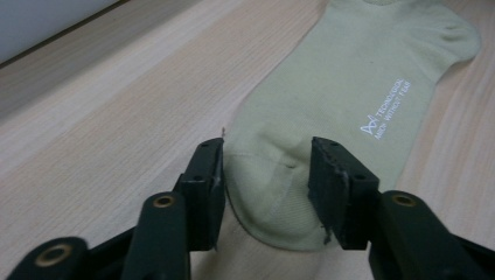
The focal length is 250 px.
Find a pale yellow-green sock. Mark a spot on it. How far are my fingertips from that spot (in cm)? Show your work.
Where the fingertips would meet: at (269, 156), depth ≈ 11.4 cm
Pale yellow-green sock: at (346, 92), depth ≈ 14.0 cm
Ahead = object depth − fingertip depth = 14.0 − 11.4 = 2.6 cm
Right of the fingertips ≈ 4.5 cm
Down from the fingertips ≈ -3.4 cm
Straight-line distance = √(ahead² + right² + down²) = √(2.6² + 4.5² + (-3.4)²) = 6.2 cm
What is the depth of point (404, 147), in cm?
12.8
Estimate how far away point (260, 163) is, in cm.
10.1
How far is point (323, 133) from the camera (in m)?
0.116
